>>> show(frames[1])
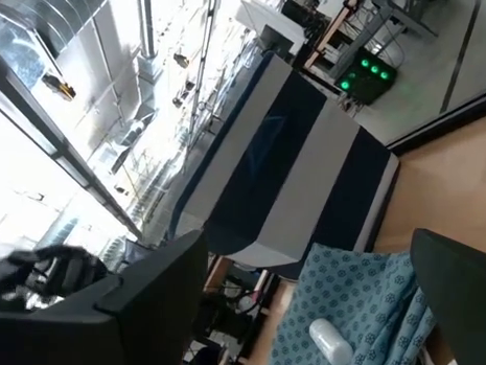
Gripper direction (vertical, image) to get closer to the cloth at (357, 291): down.
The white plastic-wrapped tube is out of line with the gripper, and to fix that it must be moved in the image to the left.
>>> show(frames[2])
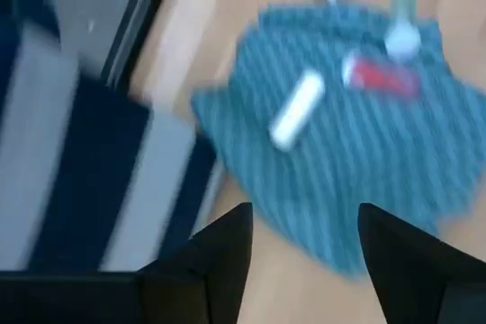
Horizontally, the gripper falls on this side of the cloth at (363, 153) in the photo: left
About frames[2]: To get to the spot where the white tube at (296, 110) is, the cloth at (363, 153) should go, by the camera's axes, 7 cm to the left, 5 cm up and 1 cm forward.
